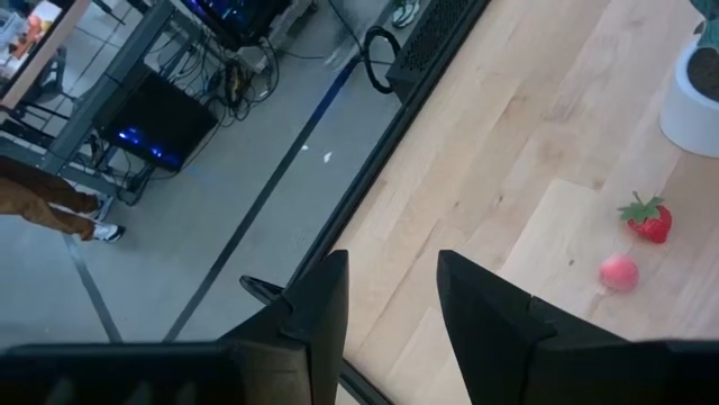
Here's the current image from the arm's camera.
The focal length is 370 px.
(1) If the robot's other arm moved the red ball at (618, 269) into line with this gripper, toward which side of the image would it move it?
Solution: Left
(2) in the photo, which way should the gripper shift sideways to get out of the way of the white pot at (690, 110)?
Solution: Left
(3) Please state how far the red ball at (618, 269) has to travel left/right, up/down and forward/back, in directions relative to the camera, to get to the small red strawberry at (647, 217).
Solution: Right 2.9 cm, up 4.7 cm, forward 0.3 cm
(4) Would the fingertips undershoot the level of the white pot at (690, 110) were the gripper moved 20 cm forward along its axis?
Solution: Yes
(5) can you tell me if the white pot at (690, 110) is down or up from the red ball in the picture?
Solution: Up
